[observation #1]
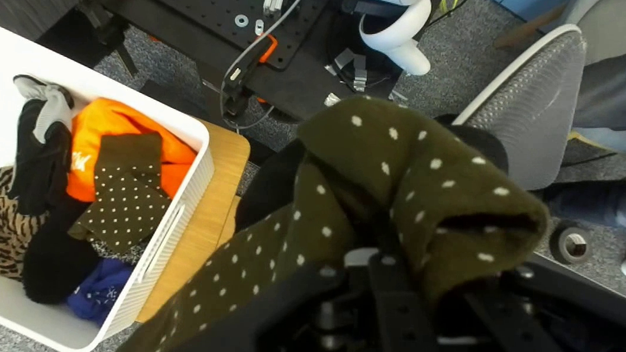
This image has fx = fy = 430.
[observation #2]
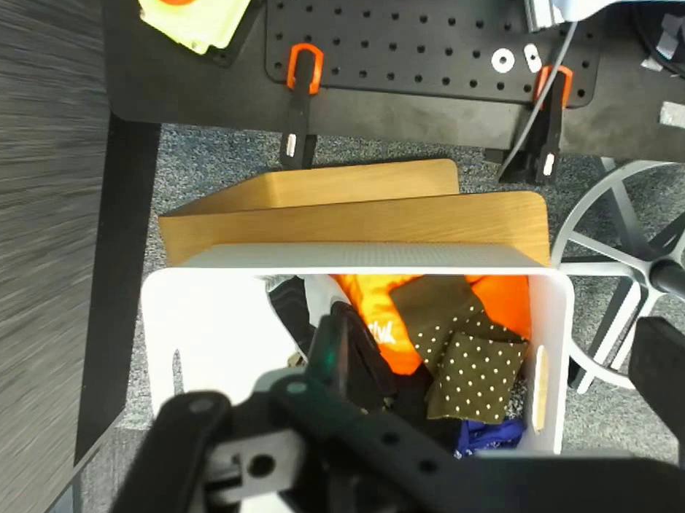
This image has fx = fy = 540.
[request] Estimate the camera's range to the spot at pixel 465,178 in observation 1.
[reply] 0.125 m
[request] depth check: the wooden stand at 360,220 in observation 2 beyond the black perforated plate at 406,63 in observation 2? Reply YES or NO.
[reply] YES
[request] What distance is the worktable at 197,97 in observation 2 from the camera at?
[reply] 0.524 m
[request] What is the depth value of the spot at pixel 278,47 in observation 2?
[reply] 0.504 m
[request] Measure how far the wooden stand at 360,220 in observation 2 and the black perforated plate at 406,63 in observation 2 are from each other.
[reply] 0.189 m
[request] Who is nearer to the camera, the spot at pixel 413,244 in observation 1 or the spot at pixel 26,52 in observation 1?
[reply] the spot at pixel 413,244 in observation 1
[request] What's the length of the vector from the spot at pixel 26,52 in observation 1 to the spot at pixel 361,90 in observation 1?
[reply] 0.452 m
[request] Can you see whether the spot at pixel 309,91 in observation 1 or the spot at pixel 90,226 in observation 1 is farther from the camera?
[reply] the spot at pixel 309,91 in observation 1
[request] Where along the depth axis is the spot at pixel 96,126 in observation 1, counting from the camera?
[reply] 0.615 m
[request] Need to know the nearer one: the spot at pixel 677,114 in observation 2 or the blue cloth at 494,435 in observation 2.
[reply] the spot at pixel 677,114 in observation 2
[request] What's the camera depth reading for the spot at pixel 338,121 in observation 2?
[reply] 0.522 m
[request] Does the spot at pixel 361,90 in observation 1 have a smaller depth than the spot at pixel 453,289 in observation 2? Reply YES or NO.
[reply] NO
